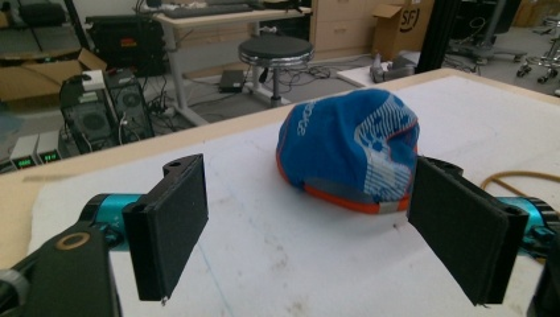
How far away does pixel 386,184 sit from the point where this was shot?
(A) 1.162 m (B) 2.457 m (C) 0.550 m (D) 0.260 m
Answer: (D)
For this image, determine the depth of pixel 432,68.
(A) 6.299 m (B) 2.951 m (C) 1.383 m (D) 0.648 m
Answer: (C)
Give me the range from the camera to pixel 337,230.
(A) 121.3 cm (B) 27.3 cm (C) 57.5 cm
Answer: (B)
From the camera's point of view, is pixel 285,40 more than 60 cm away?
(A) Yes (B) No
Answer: (A)
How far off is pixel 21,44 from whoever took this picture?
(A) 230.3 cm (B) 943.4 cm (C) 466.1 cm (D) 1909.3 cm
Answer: (A)
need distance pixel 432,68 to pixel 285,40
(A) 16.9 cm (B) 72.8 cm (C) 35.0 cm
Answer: (B)
